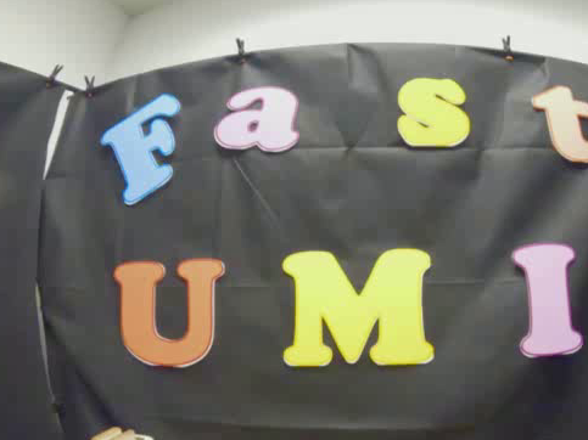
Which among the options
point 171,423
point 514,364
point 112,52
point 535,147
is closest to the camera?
point 514,364

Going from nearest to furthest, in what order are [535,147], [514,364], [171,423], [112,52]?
[514,364] → [171,423] → [535,147] → [112,52]

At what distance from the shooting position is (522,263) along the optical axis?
0.833m

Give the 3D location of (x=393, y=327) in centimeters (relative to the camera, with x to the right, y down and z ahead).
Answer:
(23.2, 28.0, 85.6)

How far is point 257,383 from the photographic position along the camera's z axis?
851mm

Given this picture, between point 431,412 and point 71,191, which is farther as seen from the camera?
point 71,191

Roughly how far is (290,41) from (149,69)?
20.32 inches

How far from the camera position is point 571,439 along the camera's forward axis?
64.4cm

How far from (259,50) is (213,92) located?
0.235m

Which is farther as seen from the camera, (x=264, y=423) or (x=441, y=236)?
(x=441, y=236)

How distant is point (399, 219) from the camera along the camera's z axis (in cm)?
95.6

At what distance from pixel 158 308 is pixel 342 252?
0.501 metres

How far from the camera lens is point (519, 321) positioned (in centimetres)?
78.6

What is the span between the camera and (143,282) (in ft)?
3.196

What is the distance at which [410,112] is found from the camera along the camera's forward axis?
105.1 centimetres

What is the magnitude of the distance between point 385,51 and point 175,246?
91.8 centimetres

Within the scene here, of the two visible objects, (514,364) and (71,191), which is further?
(71,191)

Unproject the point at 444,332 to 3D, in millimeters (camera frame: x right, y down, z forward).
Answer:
(351, 288, 825)

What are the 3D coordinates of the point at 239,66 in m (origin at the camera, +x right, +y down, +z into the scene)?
(-0.187, -0.580, 1.185)

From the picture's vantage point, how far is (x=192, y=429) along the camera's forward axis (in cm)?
82.7

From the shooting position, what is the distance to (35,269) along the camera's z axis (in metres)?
0.879

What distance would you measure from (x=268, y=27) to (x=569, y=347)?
59.45 inches

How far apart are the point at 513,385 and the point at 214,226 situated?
869 mm
